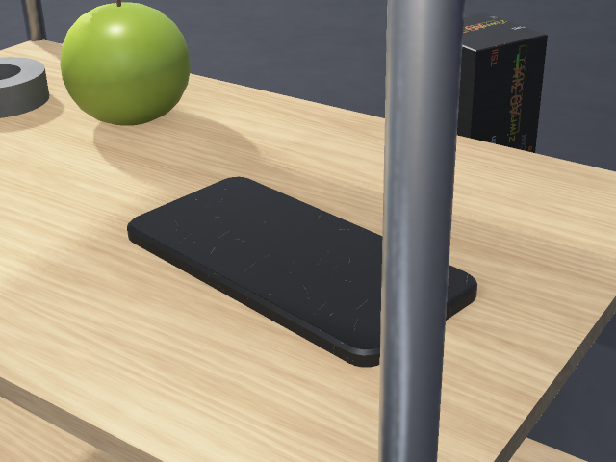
farther object (the spot at (542, 158) | the spot at (254, 317)):
the spot at (542, 158)
the spot at (299, 119) distance from lens:
55.6 cm
the spot at (473, 249) to the phone at (284, 262) straight line:
8.7 cm
which farther the spot at (590, 371) or the spot at (473, 249):
the spot at (590, 371)
